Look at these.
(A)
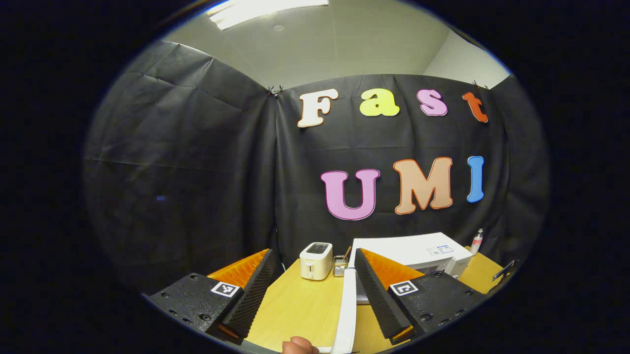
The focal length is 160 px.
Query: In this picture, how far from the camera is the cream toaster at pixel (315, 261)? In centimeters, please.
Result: The cream toaster at pixel (315, 261) lies at roughly 57.1 cm from the camera.
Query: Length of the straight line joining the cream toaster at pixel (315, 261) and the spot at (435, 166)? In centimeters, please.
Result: The real-world distance between the cream toaster at pixel (315, 261) and the spot at (435, 166) is approximately 75.8 cm.
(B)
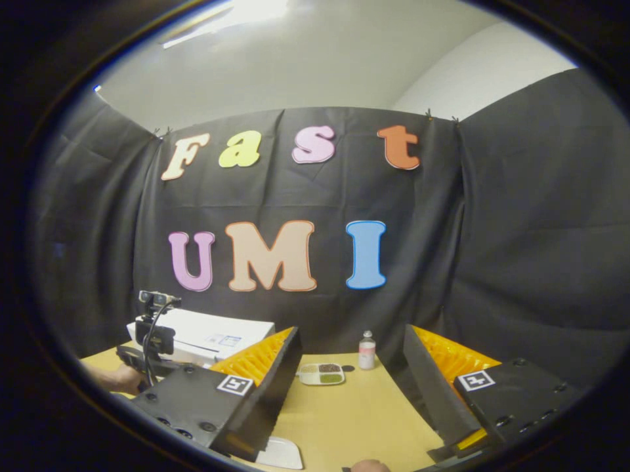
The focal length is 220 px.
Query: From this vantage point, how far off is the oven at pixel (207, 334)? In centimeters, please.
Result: The camera sees the oven at pixel (207, 334) at a depth of 50.7 cm.
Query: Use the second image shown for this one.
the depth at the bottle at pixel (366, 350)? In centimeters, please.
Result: From where the picture was taken, the bottle at pixel (366, 350) is about 66.7 cm away.
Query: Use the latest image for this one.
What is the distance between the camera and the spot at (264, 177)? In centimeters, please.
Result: Along the camera's viewing axis, the spot at (264, 177) is 88.2 cm out.
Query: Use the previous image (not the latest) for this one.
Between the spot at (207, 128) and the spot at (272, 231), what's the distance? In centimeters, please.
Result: The straight-line distance between the spot at (207, 128) and the spot at (272, 231) is 74.2 cm.
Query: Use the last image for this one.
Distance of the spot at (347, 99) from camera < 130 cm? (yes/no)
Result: no
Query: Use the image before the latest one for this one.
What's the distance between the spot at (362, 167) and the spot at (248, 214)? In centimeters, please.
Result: The spot at (248, 214) lies at a distance from the spot at (362, 167) of about 66.7 cm.
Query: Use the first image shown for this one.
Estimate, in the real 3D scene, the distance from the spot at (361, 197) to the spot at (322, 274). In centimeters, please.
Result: The estimated distance from the spot at (322, 274) to the spot at (361, 197) is 47.3 cm.
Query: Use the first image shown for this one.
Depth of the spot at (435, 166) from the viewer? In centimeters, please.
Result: From the look of it, the spot at (435, 166) is 62.8 cm from the camera.
